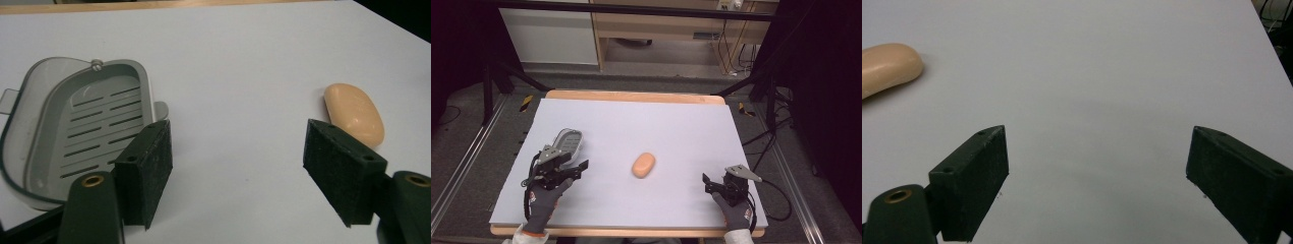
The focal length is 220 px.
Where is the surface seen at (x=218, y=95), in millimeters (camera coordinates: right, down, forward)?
(5, -29, 254)

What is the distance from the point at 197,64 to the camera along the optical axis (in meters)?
0.29

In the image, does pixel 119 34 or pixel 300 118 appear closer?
pixel 300 118

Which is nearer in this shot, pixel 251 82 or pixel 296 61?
pixel 251 82

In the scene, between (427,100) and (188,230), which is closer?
(188,230)

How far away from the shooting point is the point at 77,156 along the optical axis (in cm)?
15.2

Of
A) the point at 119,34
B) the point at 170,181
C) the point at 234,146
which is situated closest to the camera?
the point at 170,181

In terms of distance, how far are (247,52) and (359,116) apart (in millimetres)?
170

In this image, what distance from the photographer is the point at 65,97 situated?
0.18 meters

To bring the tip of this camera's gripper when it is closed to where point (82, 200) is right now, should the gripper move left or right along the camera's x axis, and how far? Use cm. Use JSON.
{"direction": "left", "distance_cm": 4.6}

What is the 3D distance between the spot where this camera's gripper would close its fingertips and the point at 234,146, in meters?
0.10

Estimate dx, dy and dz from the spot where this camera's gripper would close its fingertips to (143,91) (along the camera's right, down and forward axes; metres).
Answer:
(-0.064, -0.029, 0.053)

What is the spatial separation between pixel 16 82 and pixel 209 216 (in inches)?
9.17

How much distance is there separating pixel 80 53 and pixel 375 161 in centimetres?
30.6

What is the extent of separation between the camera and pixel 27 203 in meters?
0.11

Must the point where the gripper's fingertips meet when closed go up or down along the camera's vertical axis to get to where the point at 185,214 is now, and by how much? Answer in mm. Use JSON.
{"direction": "down", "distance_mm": 63}

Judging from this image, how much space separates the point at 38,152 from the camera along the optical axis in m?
0.15

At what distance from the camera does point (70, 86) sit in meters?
0.18

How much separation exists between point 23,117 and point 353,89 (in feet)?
1.03

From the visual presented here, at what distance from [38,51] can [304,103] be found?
12.73 inches

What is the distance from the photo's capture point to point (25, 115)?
0.14m

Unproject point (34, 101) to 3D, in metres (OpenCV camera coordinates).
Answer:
(-0.125, -0.014, 0.152)

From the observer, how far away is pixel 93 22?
0.32 m

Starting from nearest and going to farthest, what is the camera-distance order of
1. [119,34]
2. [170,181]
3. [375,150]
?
[170,181] → [375,150] → [119,34]

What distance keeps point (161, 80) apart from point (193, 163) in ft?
0.38

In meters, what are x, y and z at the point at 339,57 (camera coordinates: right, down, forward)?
(0.206, -0.105, 0.358)

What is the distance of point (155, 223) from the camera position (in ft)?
0.52
